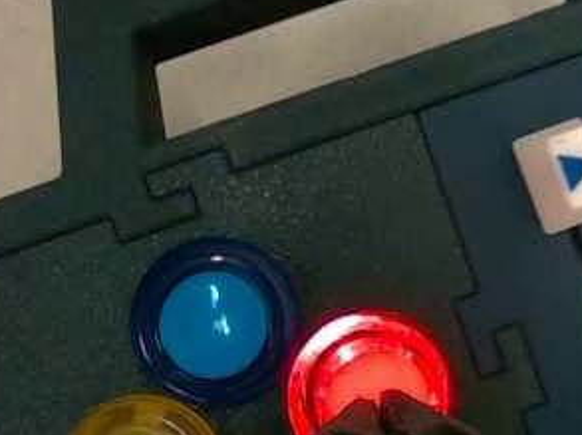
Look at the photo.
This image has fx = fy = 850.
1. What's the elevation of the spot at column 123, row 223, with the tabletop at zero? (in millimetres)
87 mm
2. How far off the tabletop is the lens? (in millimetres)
250 mm
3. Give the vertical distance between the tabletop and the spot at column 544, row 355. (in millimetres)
87 mm
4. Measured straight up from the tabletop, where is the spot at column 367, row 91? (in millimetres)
87 mm
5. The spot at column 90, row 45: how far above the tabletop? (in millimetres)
85 mm
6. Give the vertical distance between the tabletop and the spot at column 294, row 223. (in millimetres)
87 mm
